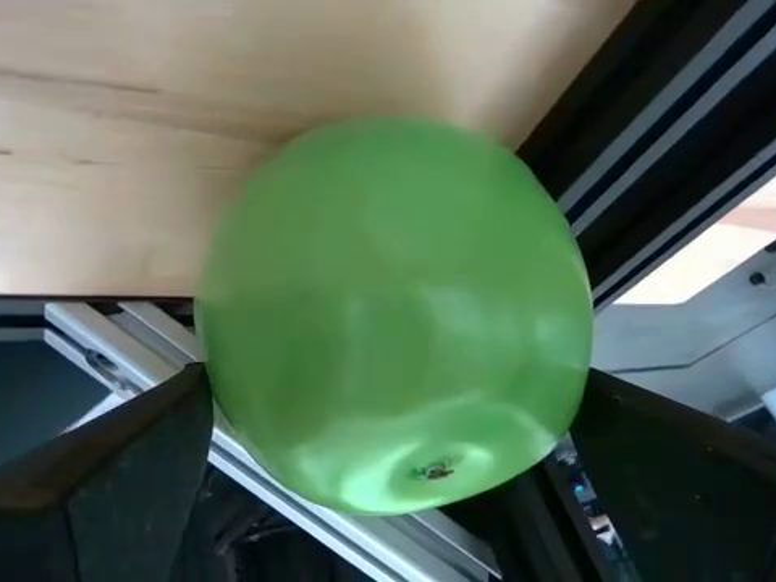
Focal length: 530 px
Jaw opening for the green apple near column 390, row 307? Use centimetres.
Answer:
The green apple near column 390, row 307: about 6.7 centimetres.
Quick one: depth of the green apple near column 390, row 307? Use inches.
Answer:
About 3.1 inches.
